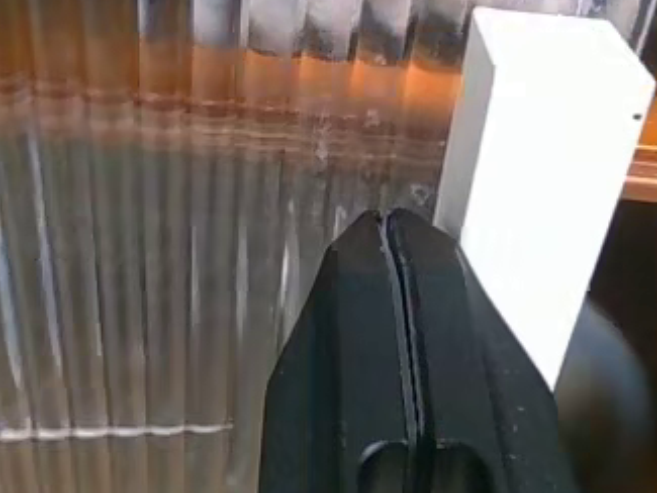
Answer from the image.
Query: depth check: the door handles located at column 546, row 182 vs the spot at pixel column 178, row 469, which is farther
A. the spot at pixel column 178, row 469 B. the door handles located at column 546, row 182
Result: A.
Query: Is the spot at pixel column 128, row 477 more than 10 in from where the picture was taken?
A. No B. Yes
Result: A.
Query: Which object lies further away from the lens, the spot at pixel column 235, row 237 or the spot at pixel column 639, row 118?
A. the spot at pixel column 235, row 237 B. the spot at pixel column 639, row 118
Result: A.
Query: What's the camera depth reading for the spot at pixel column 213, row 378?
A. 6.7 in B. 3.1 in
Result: A.
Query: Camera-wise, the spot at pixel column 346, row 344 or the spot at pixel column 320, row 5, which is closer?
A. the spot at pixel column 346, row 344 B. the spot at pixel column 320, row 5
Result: A.
